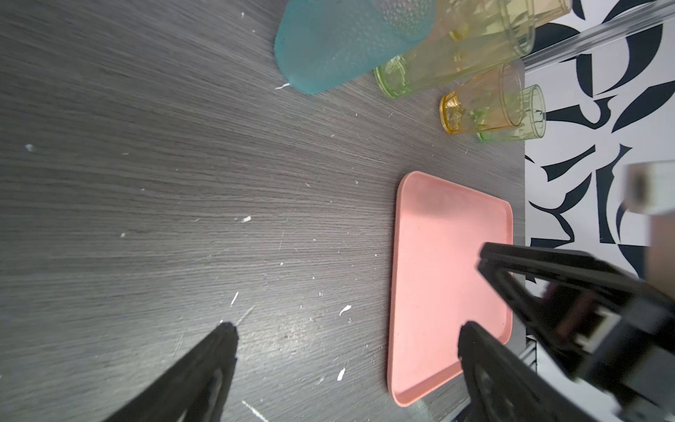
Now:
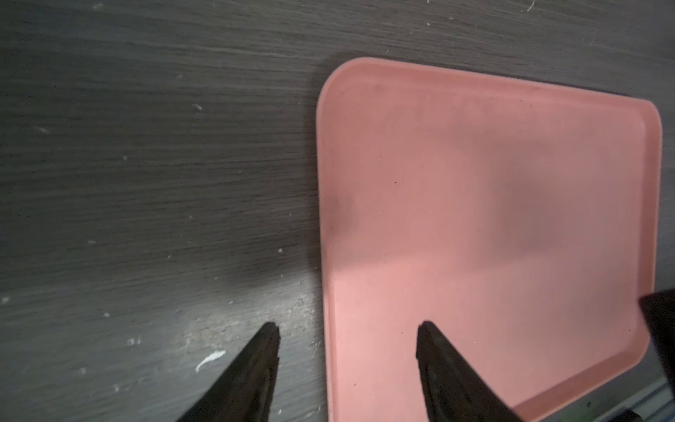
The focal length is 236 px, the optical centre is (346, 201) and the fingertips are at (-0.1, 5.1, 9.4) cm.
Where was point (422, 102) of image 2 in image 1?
[430, 191]
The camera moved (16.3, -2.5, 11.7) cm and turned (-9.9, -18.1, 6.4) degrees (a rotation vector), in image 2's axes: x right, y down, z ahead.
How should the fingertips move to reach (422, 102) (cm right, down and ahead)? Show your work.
In image 1: (430, 191)
Lens distortion: small
Without the rotation = (430, 191) rotated by (9.9, 18.1, -6.4) degrees = (528, 127)
Disparity in x = 528 - 422 = 106 px
Pixels from centre = 528 - 346 = 182 px
Depth = (focal length * move right - pixels from centre * move ahead) / disparity = (236 * 16.3 - 182 * 11.7) / 106 = (3846.8 - 2129.4) / 106 = 1717.4 / 106 = 16.2 cm
Right of the camera: about 5.2 cm
Down from the camera: about -6.3 cm
Offset = (right, down, depth) - fingertips = (5.2, -6.3, 16.2) - (-0.1, 5.1, 9.4) = (5.3, -11.4, 6.8) cm
If I closed now, would that point be between the fingertips? no
